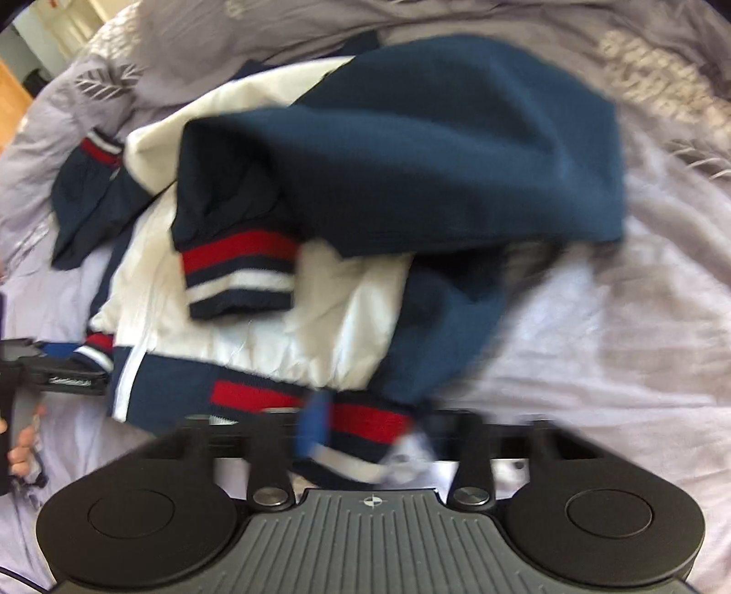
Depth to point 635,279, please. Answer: Around 14.5 centimetres.
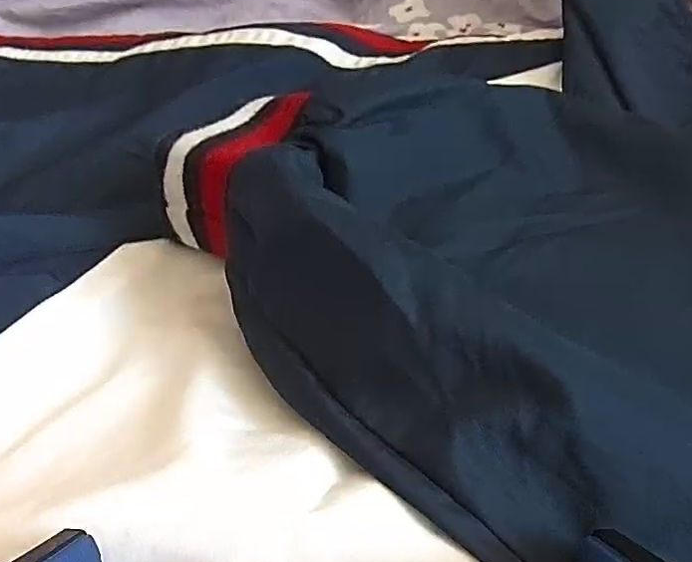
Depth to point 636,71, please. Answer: Around 26.3 centimetres.
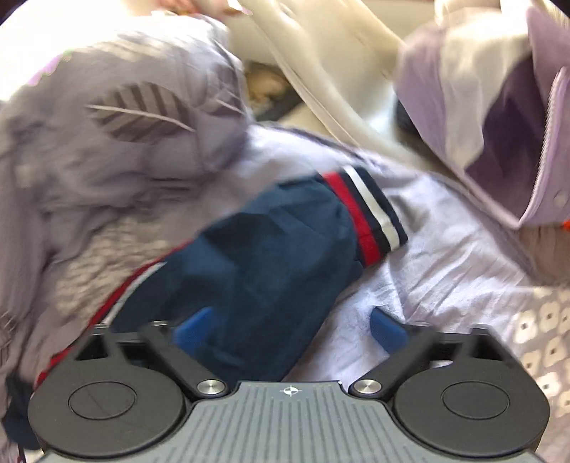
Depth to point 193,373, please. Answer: Around 6.2 centimetres.
